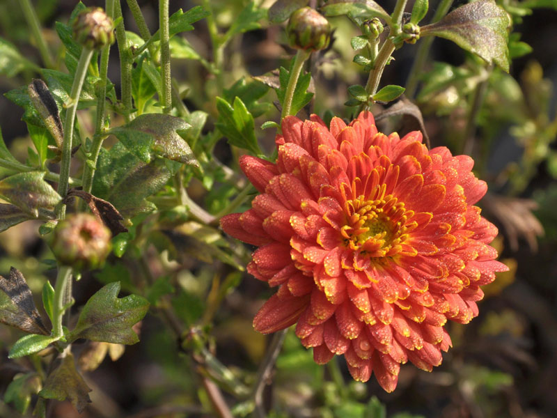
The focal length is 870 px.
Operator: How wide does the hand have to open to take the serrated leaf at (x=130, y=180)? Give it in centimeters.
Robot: approximately 1.7 centimetres
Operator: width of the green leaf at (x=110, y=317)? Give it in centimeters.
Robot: approximately 1.3 centimetres
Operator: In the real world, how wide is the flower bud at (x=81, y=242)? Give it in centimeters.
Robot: approximately 1.1 centimetres
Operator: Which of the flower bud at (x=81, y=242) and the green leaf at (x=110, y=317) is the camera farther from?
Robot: the green leaf
